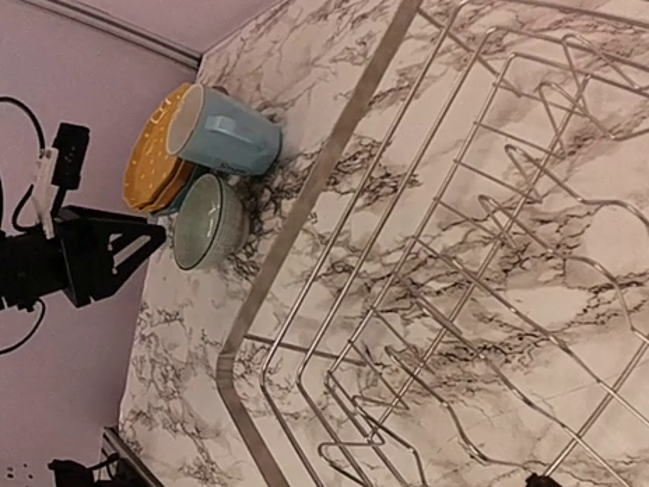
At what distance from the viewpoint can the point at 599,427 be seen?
22.3 cm

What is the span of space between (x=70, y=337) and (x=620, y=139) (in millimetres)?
819

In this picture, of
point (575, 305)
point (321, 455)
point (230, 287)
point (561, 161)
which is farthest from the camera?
point (230, 287)

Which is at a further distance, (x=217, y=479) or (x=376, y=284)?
(x=217, y=479)

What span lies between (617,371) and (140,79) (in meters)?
0.892

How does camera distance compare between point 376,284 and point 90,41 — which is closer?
point 376,284

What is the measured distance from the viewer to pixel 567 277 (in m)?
0.263

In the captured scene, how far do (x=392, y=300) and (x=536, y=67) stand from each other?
205 millimetres

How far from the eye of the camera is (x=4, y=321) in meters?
0.668

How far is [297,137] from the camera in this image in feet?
1.700

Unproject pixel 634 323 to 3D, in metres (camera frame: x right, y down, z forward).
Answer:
(0.170, 0.041, 0.224)

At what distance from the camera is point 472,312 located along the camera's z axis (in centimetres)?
30.7

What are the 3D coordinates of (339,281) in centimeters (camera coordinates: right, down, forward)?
(1.3, 3.3, 41.2)

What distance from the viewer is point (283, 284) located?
1.543ft

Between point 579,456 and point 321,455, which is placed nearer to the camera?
point 579,456

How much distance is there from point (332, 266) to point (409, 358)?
120 millimetres

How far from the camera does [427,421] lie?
30.9 centimetres

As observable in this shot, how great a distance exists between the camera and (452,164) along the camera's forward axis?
1.151ft

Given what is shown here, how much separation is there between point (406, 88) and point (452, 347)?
22.8 cm

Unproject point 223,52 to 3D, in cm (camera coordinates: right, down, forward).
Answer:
(-16.9, -32.7, 76.7)

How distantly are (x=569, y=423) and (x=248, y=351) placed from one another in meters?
0.333

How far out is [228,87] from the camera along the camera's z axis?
27.68 inches

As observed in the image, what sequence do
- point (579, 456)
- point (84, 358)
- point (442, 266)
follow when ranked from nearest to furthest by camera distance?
point (579, 456)
point (442, 266)
point (84, 358)
